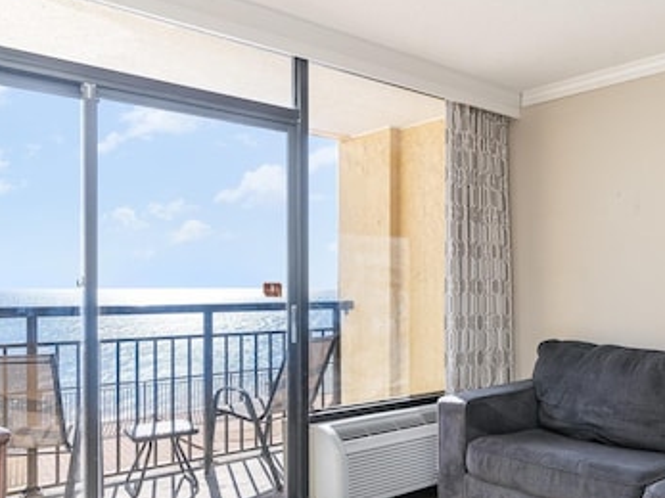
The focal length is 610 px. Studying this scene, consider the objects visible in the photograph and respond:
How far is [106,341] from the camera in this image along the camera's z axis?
9.64 feet

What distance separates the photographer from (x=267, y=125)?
3358mm

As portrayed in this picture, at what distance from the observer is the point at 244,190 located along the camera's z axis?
330cm

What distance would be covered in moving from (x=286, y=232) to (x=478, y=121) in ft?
5.14

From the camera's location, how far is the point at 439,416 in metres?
3.26

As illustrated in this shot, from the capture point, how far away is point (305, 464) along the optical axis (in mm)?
3304

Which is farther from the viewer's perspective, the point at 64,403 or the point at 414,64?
the point at 414,64

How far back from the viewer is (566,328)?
12.4 ft

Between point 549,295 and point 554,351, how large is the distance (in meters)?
0.55

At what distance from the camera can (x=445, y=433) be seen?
322 cm

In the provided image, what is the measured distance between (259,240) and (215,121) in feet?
2.03

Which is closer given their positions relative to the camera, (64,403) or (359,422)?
(64,403)

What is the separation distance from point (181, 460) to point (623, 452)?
2.20 metres

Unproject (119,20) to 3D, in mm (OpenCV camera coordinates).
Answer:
(-903, -998, 2996)

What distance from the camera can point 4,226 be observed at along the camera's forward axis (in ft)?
9.03

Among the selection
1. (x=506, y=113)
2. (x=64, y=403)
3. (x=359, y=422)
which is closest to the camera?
(x=64, y=403)

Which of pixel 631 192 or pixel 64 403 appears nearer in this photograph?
pixel 64 403

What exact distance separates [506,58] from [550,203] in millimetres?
1000

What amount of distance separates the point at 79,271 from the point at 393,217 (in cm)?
187

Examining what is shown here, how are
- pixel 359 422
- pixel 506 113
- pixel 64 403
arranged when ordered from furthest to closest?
pixel 506 113
pixel 359 422
pixel 64 403

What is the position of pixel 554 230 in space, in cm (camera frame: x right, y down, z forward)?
(147, -12, 390)

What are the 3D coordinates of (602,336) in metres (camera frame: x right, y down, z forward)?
(1.68, 0.54, 3.56)

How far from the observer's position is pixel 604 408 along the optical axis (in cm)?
298
